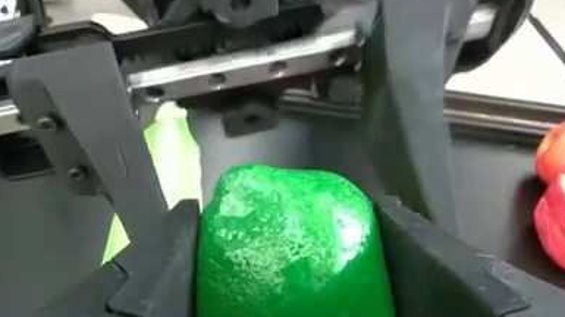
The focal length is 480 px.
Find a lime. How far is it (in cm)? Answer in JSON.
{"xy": [292, 288], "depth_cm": 8.3}
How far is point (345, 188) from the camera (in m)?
0.10
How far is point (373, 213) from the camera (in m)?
0.10
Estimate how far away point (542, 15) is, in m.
2.85
